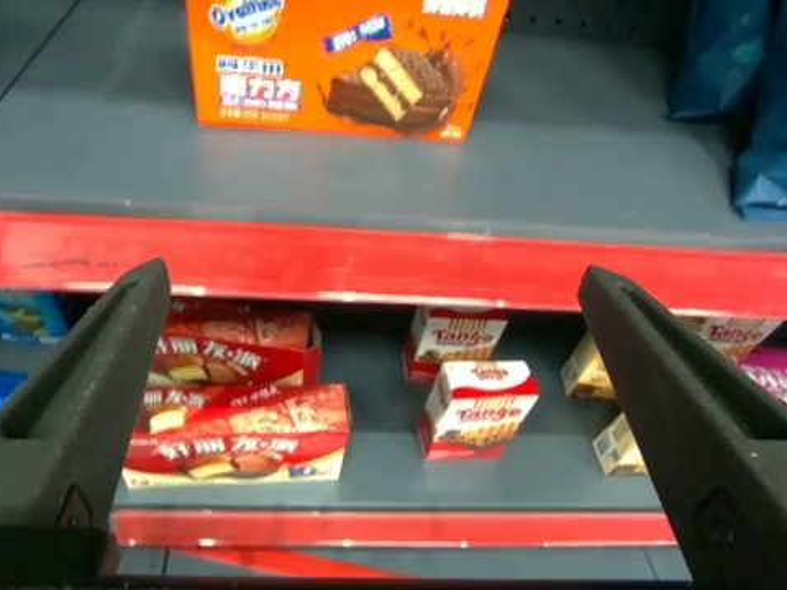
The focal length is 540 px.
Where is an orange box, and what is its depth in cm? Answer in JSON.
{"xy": [359, 66], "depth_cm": 32.3}
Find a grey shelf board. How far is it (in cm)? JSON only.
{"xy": [574, 169], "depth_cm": 35.3}
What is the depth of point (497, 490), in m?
0.636
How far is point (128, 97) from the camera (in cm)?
36.4
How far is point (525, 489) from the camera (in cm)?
64.1
